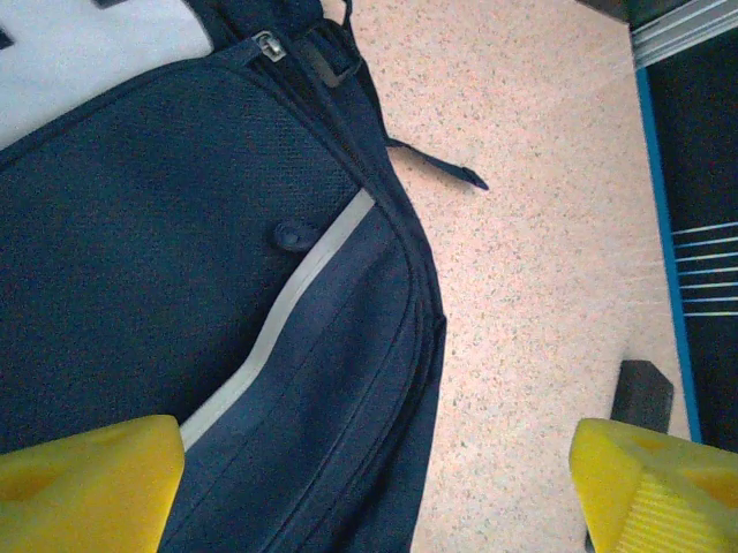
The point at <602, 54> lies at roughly 20.7 inches from the camera.
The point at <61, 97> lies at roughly 6.4 inches from the camera.
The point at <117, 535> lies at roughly 2.8 inches from the camera.
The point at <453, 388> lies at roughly 13.1 inches from the camera.
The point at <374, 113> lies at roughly 10.3 inches from the camera.
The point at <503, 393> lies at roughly 14.3 inches from the camera.
